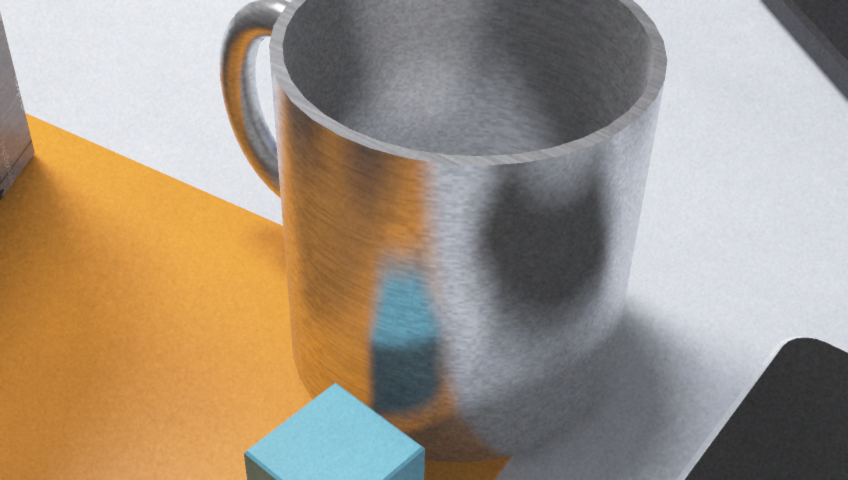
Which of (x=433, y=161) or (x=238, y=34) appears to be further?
(x=238, y=34)

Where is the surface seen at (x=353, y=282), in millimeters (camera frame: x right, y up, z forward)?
(-16, -10, 273)

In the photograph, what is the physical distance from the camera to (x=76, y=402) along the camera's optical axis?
31.6cm

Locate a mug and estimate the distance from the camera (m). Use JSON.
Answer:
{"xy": [454, 244], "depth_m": 0.255}

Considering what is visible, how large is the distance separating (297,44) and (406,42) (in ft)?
0.133

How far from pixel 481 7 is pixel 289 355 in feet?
0.349

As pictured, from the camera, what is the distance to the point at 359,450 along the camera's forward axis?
270mm

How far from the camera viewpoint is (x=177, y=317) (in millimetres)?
340

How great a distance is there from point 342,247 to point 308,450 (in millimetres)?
46

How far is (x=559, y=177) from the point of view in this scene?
0.248m

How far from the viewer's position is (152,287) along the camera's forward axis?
1.143ft

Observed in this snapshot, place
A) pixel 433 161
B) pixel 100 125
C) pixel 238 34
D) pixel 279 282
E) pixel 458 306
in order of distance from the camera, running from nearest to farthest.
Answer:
pixel 433 161 < pixel 458 306 < pixel 238 34 < pixel 279 282 < pixel 100 125

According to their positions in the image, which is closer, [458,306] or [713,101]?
[458,306]

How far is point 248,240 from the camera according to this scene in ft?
1.195

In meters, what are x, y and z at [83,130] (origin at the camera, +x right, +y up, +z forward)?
(-0.114, 0.037, 0.407)

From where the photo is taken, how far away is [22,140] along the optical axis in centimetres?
38.3

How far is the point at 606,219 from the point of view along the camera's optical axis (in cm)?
26.6

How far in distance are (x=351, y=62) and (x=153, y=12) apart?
0.177 meters
